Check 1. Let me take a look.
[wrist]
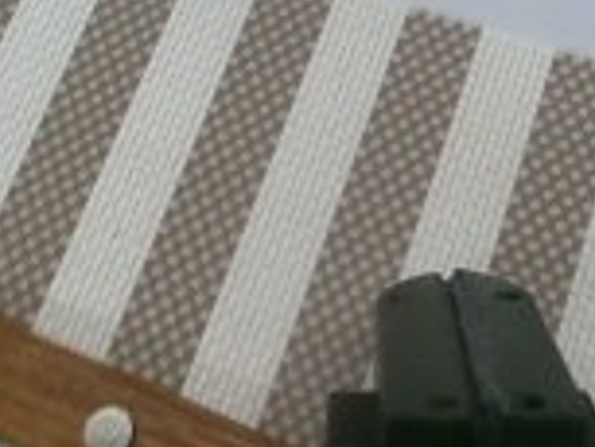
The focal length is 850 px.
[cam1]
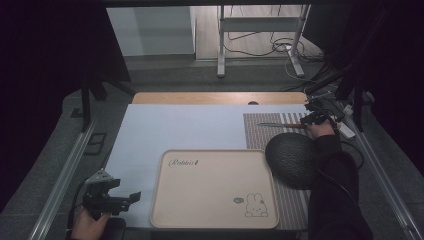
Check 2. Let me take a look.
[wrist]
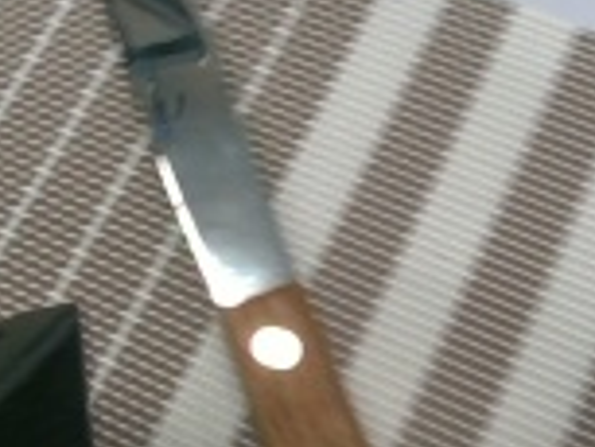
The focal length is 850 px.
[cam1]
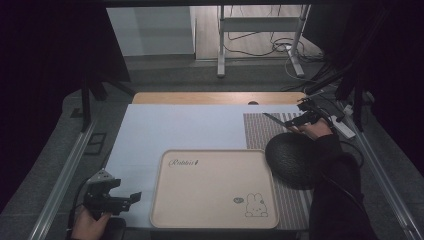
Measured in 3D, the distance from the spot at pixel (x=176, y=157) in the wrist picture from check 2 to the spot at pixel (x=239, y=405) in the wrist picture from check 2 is 4.1 cm.
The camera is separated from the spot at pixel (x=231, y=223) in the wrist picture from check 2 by 13.3 cm.
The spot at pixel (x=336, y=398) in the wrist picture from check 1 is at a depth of 8.5 cm.
